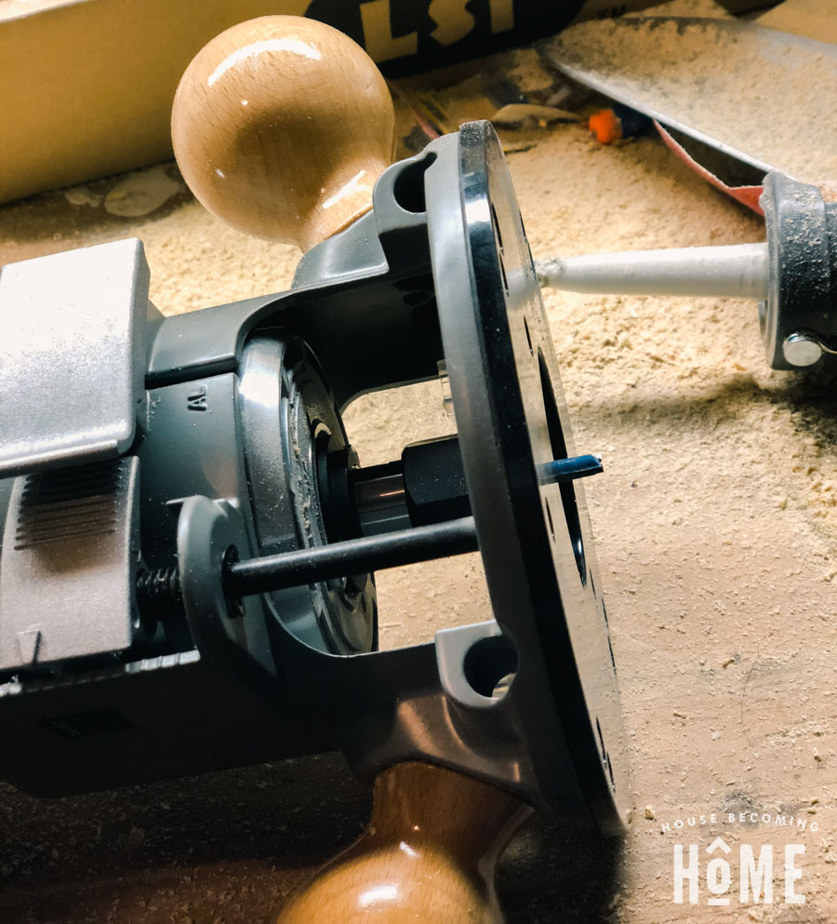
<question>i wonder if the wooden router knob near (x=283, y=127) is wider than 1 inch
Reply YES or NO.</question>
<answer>YES</answer>
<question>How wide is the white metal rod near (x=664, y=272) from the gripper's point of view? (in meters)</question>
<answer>0.011 meters</answer>
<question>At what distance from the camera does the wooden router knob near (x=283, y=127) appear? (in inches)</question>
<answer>11.8 inches</answer>
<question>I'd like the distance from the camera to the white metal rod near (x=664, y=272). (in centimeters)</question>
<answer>34.0 centimeters</answer>
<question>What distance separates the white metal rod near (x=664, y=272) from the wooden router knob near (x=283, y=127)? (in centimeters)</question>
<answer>10.4 centimeters</answer>
